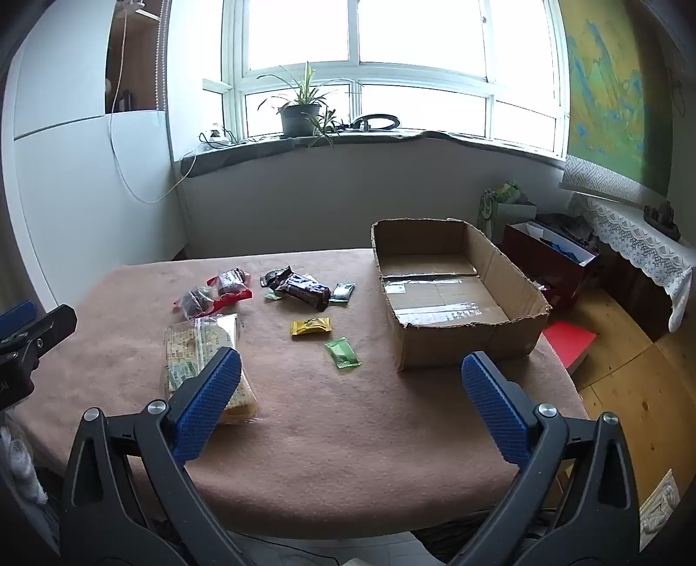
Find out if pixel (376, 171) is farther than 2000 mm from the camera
No.

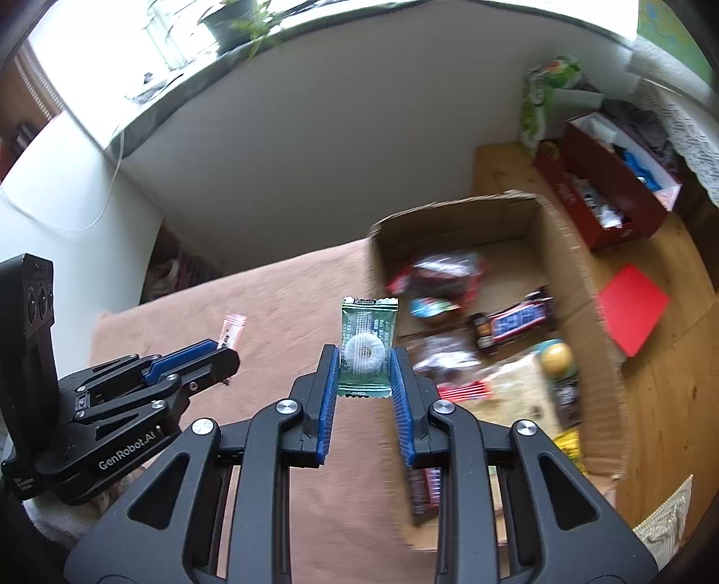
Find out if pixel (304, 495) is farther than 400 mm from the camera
No.

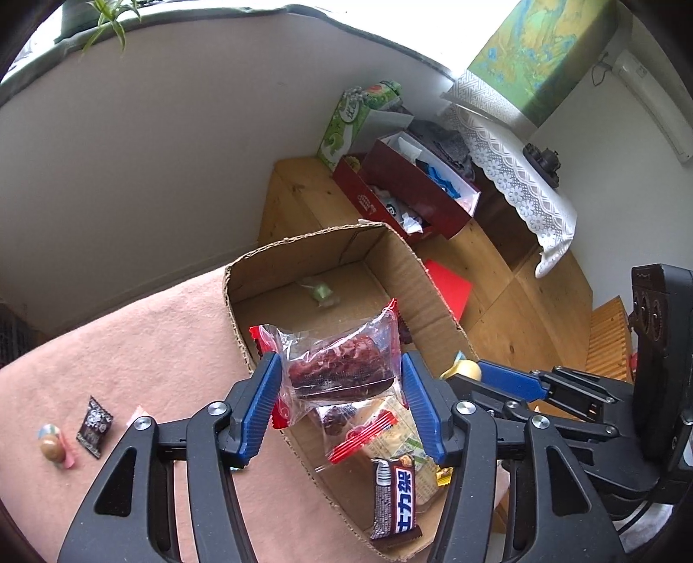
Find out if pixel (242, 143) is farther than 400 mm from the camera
Yes.

